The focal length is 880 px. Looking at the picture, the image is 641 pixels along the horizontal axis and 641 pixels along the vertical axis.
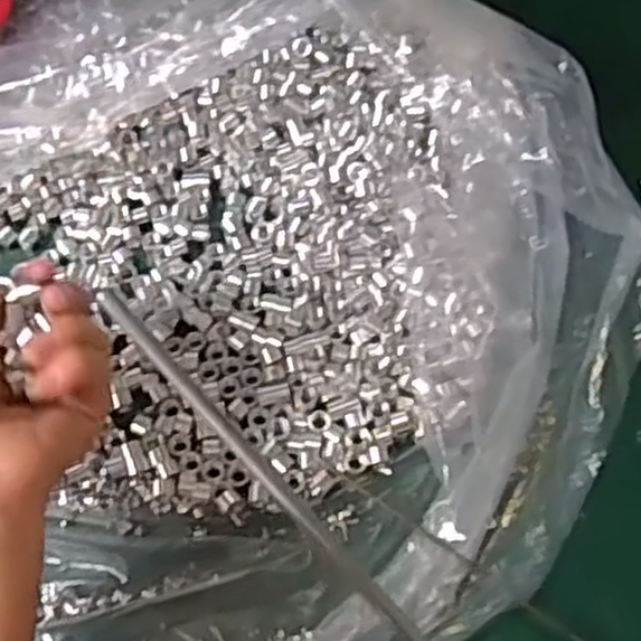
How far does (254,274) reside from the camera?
49.8cm

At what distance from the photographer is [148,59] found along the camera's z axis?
0.547m

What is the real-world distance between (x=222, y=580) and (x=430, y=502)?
0.350 feet

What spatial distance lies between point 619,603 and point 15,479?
27.4 centimetres

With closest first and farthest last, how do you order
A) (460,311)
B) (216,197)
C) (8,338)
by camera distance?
1. (8,338)
2. (460,311)
3. (216,197)

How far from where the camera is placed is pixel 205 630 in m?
0.413

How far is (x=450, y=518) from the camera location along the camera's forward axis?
424 mm

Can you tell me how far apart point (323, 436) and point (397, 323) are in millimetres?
74

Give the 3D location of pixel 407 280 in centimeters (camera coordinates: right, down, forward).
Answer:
(4.7, -2.2, 48.2)

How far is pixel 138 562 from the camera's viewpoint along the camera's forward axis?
416 mm

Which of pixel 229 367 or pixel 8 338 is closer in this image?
pixel 8 338

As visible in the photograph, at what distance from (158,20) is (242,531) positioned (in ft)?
1.085

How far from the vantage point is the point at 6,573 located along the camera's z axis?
323 mm

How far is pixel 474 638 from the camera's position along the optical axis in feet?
1.376

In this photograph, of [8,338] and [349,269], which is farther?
[349,269]

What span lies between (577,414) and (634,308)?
0.201 ft

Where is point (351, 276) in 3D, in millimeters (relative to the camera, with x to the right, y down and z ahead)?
(17, -25, 491)

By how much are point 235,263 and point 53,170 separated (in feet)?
0.433

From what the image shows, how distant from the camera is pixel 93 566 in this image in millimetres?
419

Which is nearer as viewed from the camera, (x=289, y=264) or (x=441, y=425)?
(x=441, y=425)

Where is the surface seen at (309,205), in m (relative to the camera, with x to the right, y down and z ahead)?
(-0.007, -0.067, 0.510)

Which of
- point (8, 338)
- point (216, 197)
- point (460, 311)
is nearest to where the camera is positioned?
point (8, 338)

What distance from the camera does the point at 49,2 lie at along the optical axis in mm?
556
